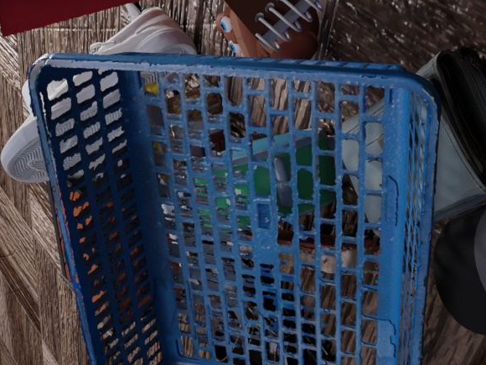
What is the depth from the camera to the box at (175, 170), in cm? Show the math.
Opposite edges: (155, 75), (187, 307)
Real size across the view ≈ 23.5 cm
Apparent size = √((187 - 155)² + (307 - 75)²) = 234 px
Focal length ≈ 770 px
Distance = focal length · real size / apparent size = 770 · 23.5 / 234 = 77.3 cm
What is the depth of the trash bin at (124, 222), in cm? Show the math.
Opposite edges: (123, 133), (123, 337)
Real size across the view ≈ 24.3 cm
Apparent size = 337 - 133 = 204 px
Distance = focal length · real size / apparent size = 770 · 24.3 / 204 = 91.7 cm
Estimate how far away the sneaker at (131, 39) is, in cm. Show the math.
Opposite edges: (1, 164), (171, 17)
Real size across the view ≈ 24.1 cm
Apparent size = √((171 - 1)² + (164 - 17)²) = 225 px
Distance = focal length · real size / apparent size = 770 · 24.1 / 225 = 82.5 cm
